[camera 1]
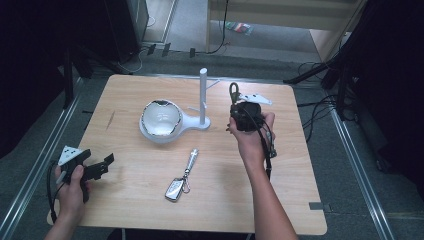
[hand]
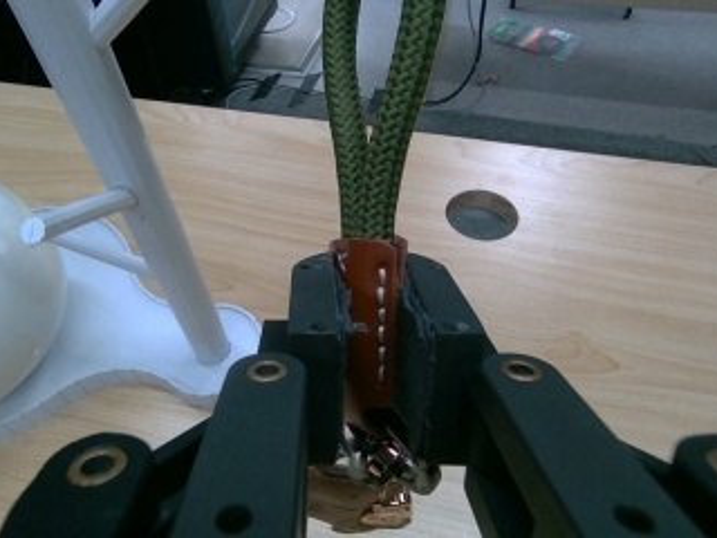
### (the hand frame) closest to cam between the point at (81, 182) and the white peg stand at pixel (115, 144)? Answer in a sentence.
Looking at the point at (81, 182) and the white peg stand at pixel (115, 144), what sits nearer the lens is the white peg stand at pixel (115, 144).

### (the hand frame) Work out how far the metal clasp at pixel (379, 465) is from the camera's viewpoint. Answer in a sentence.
The estimated depth of the metal clasp at pixel (379, 465) from the camera is 3.6 inches.

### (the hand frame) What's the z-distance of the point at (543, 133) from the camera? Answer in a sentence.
Seen from the camera, the point at (543, 133) lies at a depth of 56.9 inches.

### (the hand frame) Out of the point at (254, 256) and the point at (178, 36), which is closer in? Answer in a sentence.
Looking at the point at (254, 256) and the point at (178, 36), what sits nearer the lens is the point at (254, 256).

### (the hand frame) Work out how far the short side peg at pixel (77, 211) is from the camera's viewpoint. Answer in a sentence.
The depth at the short side peg at pixel (77, 211) is 5.2 inches.

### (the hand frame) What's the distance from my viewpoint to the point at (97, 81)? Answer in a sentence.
The z-distance from the camera to the point at (97, 81) is 5.3 inches.

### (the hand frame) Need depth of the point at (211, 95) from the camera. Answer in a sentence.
The point at (211, 95) appears at a camera distance of 59.4 inches.

